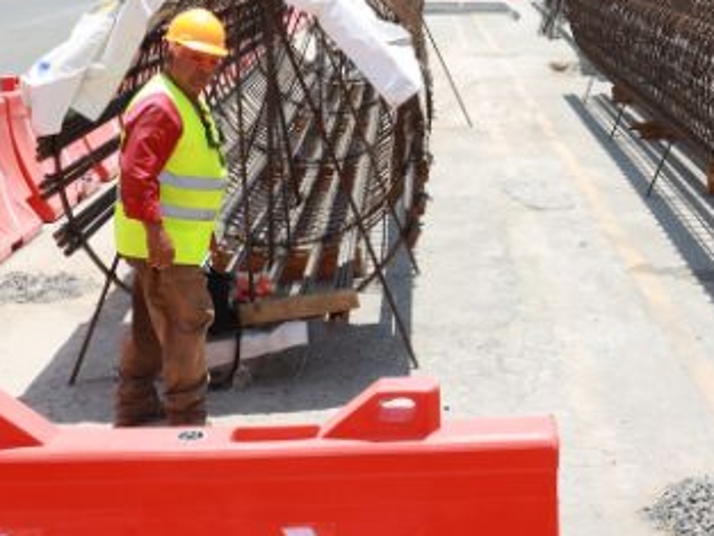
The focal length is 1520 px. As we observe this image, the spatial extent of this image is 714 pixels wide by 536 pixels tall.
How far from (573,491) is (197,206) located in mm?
2076

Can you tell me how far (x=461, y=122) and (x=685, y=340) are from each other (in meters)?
11.0

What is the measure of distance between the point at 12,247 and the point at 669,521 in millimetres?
7273

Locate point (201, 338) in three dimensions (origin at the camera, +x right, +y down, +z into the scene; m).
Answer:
(-0.69, 0.32, 7.12)

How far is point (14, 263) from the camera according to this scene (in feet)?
38.1

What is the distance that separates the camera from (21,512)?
3.77 meters

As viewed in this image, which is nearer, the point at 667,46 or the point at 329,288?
the point at 329,288

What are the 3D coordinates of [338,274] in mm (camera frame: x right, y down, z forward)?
(-96, 40, 9268)

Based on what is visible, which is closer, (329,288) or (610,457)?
(610,457)

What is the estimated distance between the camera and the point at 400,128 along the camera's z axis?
28.8 feet

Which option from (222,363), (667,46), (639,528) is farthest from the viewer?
(667,46)

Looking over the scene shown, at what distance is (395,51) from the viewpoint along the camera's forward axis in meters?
7.74

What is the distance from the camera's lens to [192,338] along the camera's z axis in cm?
707

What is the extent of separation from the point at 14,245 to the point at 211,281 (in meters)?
4.15

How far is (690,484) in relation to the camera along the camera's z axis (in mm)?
6363

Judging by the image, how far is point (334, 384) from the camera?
8385mm

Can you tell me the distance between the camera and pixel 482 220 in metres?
12.9

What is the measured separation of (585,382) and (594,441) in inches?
39.5

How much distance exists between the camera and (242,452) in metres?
3.69

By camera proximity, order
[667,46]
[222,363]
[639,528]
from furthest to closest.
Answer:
1. [667,46]
2. [222,363]
3. [639,528]

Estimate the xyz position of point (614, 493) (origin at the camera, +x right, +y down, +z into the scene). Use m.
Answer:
(1.10, 0.97, 6.42)

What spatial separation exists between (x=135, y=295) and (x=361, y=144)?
285cm
